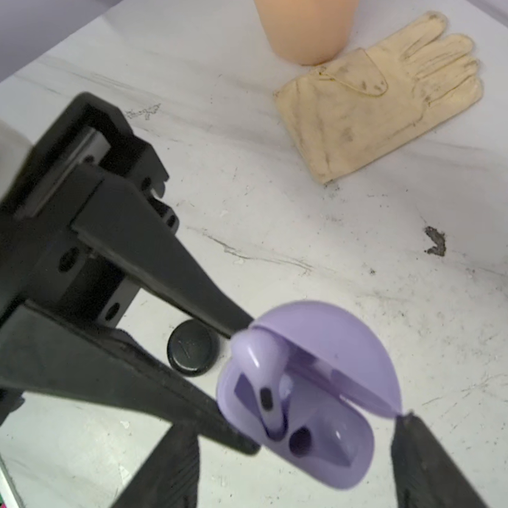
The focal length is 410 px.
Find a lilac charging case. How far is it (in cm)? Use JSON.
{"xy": [338, 370], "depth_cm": 10.9}
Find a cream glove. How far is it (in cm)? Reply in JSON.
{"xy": [354, 108], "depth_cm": 48.5}
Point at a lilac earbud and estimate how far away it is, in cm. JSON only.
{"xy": [261, 352], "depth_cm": 11.3}
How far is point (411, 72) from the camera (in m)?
0.49
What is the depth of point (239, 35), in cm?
54.8
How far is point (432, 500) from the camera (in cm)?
7.0
